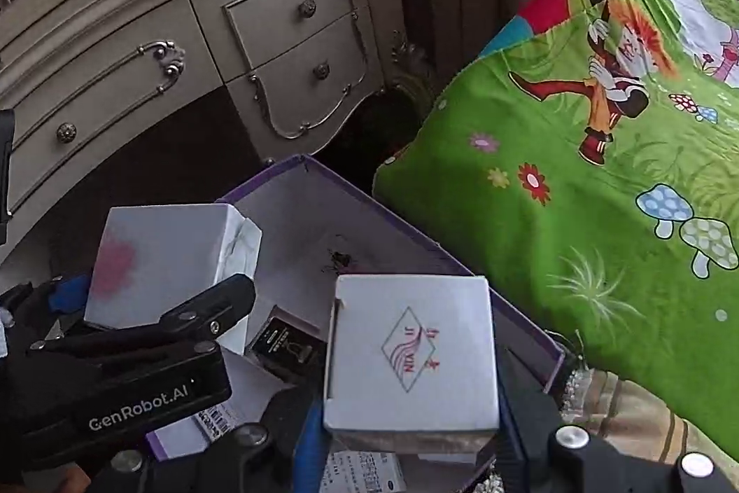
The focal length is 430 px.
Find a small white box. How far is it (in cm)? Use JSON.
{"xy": [412, 348], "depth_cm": 9.7}
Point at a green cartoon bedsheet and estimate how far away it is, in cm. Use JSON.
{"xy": [692, 192], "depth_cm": 31.6}
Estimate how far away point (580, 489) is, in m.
0.061
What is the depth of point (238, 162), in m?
0.622
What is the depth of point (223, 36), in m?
0.484
